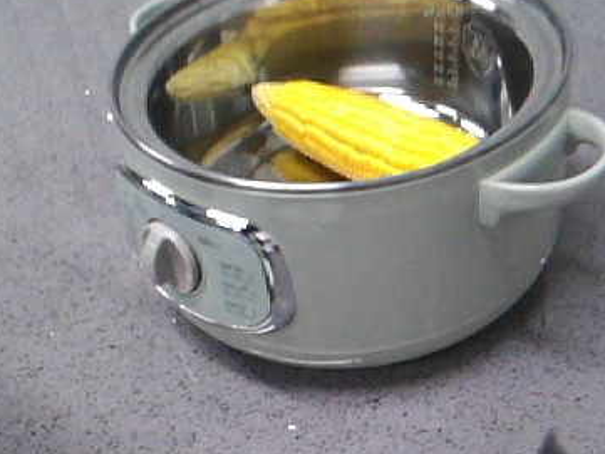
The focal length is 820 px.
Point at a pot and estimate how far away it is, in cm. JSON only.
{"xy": [329, 270], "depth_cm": 37.5}
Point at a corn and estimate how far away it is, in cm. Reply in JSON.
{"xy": [351, 131], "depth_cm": 46.1}
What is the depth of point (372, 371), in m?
0.45
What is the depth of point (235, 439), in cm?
42.9
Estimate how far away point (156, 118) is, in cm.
44.7
